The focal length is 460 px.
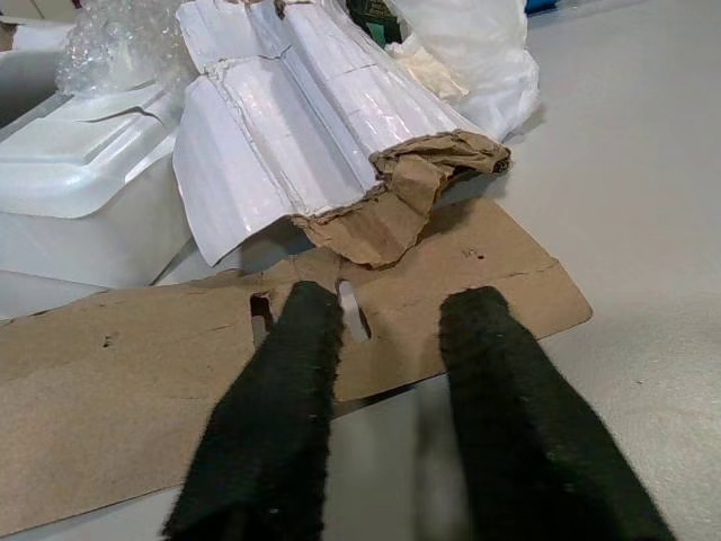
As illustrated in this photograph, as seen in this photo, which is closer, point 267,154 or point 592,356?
point 592,356

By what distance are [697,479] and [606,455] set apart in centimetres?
3.1

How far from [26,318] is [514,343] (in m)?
0.134

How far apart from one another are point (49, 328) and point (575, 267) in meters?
0.143

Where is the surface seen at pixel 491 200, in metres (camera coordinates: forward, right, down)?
(0.138, 0.040, -0.020)

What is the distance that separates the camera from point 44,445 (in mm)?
103

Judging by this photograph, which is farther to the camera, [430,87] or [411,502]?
[430,87]

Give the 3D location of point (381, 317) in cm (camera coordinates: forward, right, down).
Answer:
(11.3, 0.6, 1.3)

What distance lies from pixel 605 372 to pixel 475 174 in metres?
0.076

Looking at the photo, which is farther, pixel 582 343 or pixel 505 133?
pixel 505 133

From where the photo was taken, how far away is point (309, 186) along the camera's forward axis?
12.3 cm

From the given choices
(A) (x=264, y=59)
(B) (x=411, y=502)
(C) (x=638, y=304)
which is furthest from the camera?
(A) (x=264, y=59)

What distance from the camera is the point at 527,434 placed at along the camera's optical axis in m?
0.064

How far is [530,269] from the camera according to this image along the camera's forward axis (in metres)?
0.116

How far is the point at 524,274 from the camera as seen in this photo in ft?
0.377

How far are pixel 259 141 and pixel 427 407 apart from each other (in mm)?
82

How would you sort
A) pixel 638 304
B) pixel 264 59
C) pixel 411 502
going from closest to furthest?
pixel 411 502, pixel 638 304, pixel 264 59

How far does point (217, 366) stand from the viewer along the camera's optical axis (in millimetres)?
111

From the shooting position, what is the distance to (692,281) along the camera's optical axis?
10.6cm

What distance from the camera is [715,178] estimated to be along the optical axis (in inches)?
5.04

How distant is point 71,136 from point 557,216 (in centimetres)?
16.5

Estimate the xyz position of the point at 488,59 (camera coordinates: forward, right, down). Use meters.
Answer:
(0.149, 0.043, -0.067)

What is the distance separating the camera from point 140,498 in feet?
0.311
